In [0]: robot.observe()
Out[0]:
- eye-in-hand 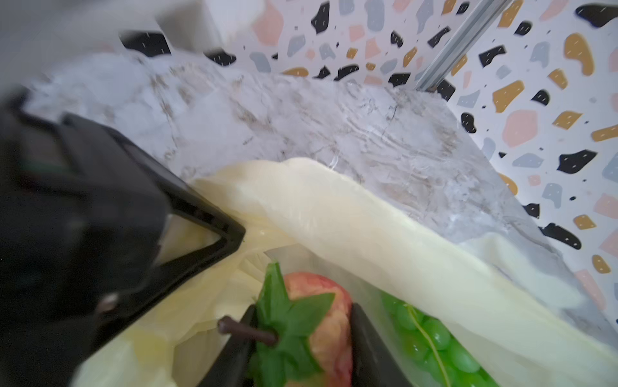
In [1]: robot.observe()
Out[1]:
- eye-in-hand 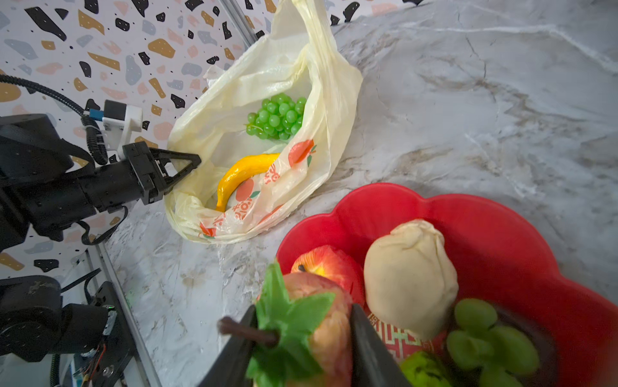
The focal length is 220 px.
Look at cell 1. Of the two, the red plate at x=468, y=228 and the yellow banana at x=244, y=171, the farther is the yellow banana.
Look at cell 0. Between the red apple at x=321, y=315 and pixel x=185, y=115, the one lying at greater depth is pixel x=185, y=115.
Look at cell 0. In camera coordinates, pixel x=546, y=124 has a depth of 0.37 m.
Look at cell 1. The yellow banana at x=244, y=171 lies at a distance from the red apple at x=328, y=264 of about 0.25 m.
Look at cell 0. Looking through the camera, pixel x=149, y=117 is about 0.23 m away.
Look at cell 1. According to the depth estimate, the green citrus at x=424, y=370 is 0.14 m from the camera.
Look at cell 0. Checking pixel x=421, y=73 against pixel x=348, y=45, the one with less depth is pixel x=348, y=45.
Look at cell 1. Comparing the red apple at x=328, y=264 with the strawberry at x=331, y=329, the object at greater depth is the red apple.
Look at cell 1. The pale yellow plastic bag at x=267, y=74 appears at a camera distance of 0.33 m.
